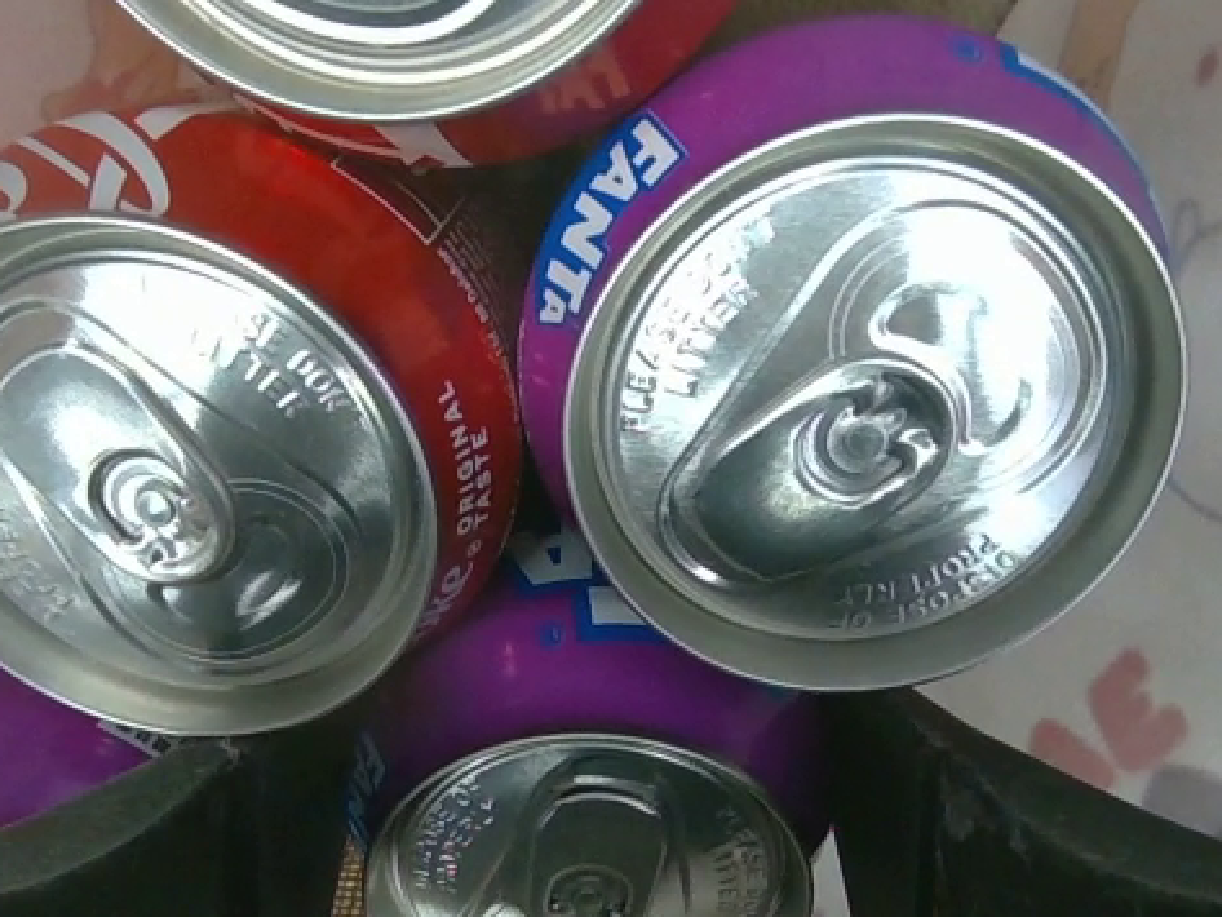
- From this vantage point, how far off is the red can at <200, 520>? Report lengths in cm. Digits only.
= 9.5
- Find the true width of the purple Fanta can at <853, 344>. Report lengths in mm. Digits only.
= 58
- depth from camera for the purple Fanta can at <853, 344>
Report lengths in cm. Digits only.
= 8.7
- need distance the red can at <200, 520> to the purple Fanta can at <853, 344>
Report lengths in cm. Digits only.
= 6.2
